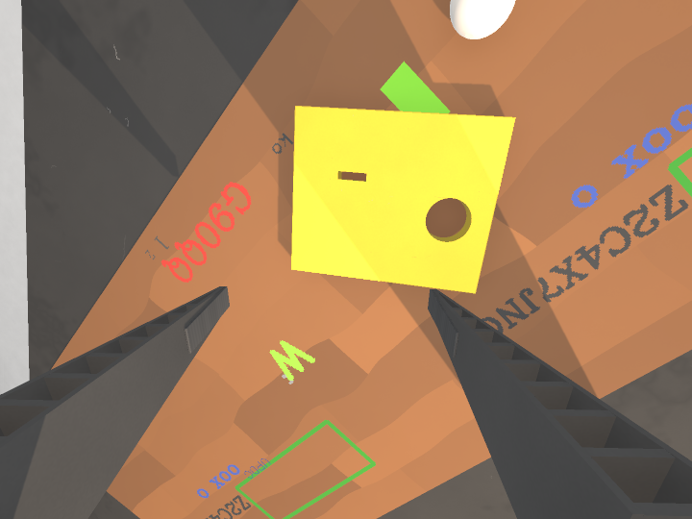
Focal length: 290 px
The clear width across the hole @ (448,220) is 23 mm.
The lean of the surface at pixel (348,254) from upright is 90°.
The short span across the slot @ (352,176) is 4 mm.
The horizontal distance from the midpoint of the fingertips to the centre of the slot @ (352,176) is 60 mm.
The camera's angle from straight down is 19°.
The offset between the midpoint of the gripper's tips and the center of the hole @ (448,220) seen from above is 70 mm.
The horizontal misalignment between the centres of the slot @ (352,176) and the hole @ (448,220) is 55 mm.
